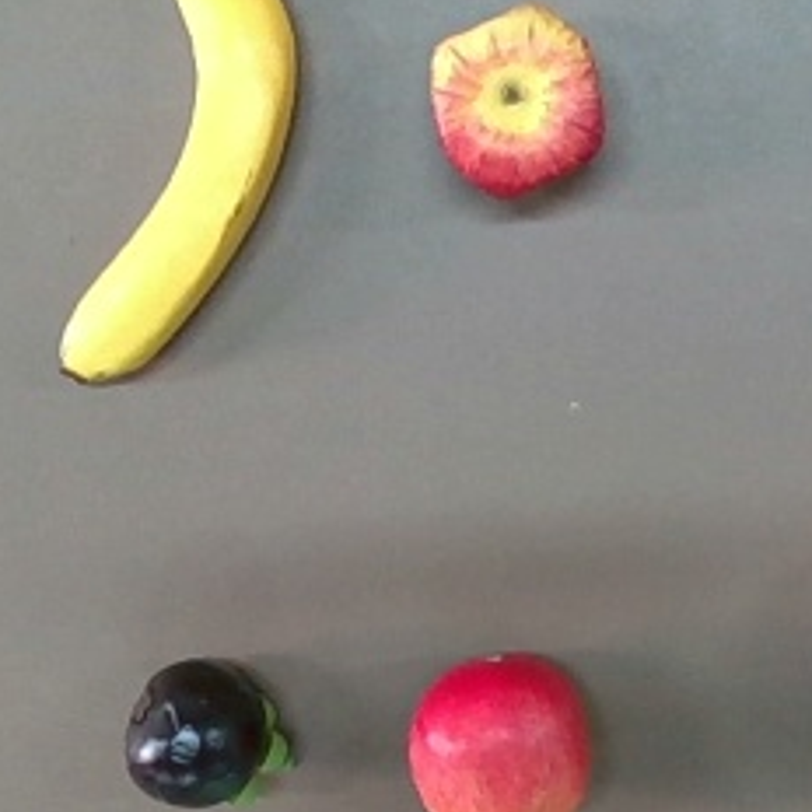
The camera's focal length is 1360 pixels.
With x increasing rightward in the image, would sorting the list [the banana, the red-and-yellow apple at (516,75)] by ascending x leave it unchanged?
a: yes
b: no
a: yes
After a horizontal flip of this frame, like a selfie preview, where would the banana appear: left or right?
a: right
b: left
a: right
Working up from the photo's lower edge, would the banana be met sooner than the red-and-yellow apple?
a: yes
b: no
a: yes
